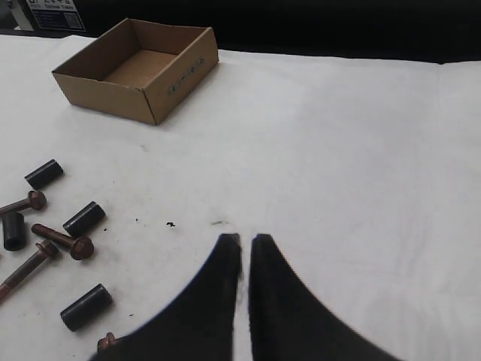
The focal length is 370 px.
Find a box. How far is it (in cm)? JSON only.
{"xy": [173, 86], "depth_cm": 45.0}
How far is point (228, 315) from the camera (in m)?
0.074
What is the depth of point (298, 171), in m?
0.364
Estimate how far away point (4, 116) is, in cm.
51.6
